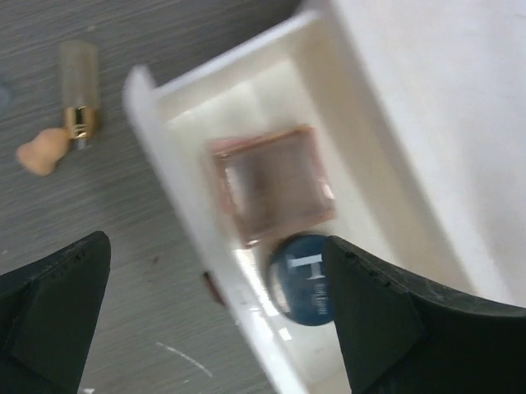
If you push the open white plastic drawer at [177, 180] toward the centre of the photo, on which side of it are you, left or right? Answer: Left.
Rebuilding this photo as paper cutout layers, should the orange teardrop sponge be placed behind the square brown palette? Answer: Yes.
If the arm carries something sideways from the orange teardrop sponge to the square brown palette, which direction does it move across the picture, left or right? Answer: Right.
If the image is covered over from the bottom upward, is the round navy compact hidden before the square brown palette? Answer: Yes.
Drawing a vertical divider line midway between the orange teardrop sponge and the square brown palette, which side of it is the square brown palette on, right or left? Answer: Right.
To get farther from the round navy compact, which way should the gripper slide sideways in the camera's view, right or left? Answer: Left.
